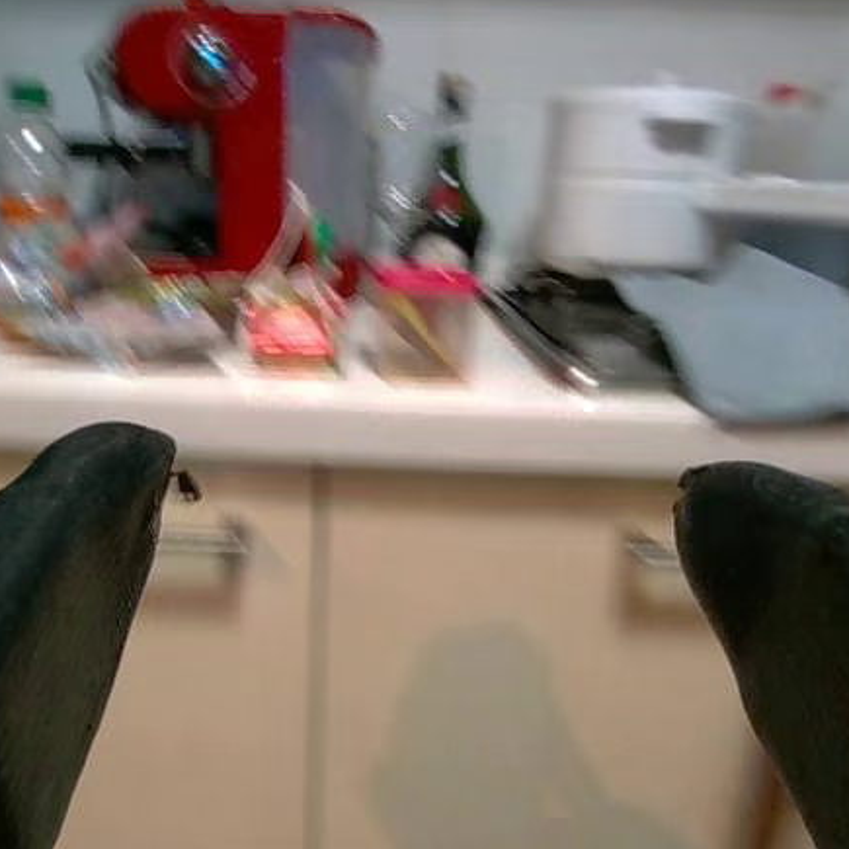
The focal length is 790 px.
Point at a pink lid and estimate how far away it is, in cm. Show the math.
Location: (406, 280)
Endpoints: (377, 279), (476, 283)
Apparent size = √((476 - 377)² + (283 - 279)²) = 99 px
True size ≈ 6.3 cm
Depth = focal length · true size / apparent size = 790 · 6.3 / 99 = 50.3 cm
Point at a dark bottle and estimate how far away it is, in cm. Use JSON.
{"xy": [449, 215], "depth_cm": 85.5}
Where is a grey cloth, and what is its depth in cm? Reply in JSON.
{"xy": [766, 338], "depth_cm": 51.9}
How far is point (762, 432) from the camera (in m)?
0.462
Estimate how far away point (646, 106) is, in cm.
74.6
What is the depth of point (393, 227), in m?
0.886
